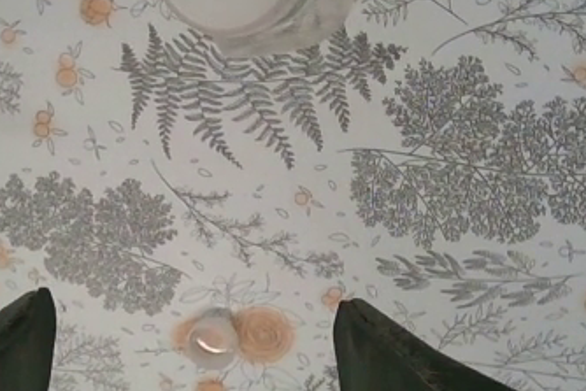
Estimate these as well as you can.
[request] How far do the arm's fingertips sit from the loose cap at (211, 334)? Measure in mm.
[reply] Roughly 290 millimeters.
